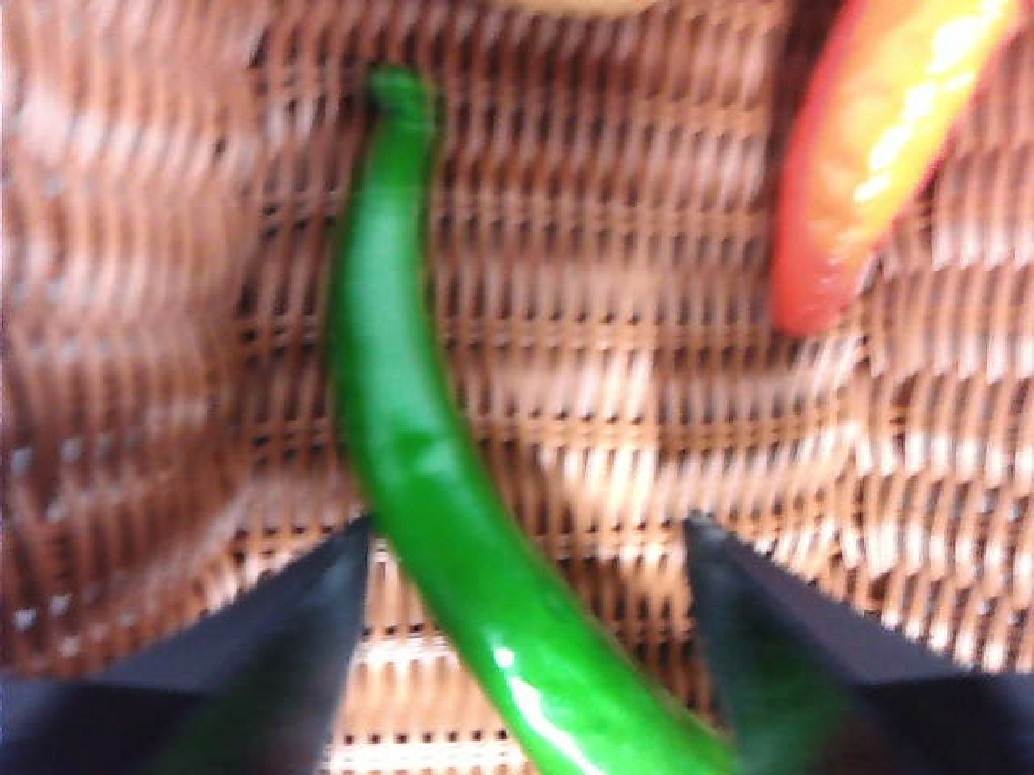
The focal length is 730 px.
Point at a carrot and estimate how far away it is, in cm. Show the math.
Location: (873, 146)
Edges: (802, 102), (927, 179)
Size in the image = √((927 - 802)² + (179 - 102)²) = 147 px
True size ≈ 2.7 cm
Distance from the camera = focal length × true size / size in the image = 730 × 2.7 / 147 = 13.4 cm
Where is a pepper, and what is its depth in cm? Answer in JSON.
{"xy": [424, 486], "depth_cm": 12.8}
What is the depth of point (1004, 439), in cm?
13.9
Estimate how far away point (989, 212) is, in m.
0.141
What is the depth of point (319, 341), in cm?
14.3
